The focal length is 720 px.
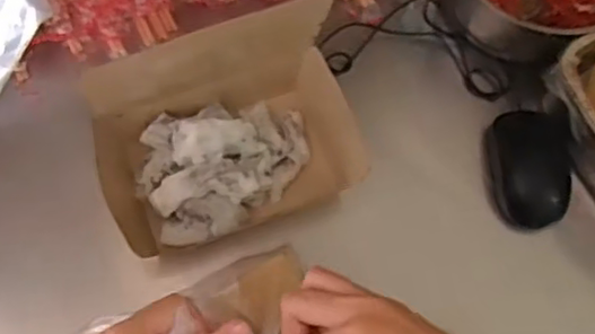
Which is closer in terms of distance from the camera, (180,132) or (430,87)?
(180,132)

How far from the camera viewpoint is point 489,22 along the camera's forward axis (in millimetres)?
630

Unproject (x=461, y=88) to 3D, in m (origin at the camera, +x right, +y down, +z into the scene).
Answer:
(0.147, -0.072, 0.670)

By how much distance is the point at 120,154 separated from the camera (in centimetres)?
58.1

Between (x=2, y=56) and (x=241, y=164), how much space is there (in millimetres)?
213

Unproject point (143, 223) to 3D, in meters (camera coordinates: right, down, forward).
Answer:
(-0.124, 0.046, 0.577)

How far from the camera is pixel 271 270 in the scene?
49.3 centimetres

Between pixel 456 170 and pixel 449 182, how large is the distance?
0.039ft

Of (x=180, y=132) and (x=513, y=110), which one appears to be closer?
(x=180, y=132)

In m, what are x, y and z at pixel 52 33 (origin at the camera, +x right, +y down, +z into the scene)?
(-0.215, -0.117, 0.610)

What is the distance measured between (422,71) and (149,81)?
25.5 centimetres

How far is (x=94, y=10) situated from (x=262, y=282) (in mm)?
292

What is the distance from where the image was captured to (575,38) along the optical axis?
59.1 cm

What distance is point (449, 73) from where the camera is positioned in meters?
0.672

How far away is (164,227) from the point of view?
0.582m

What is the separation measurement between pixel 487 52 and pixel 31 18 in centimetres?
39.4

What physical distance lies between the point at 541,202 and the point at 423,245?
10.2cm

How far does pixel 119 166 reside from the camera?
577mm

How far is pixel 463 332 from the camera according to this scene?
64.1cm

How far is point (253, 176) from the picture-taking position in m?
0.576

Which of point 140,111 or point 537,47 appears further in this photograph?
point 537,47
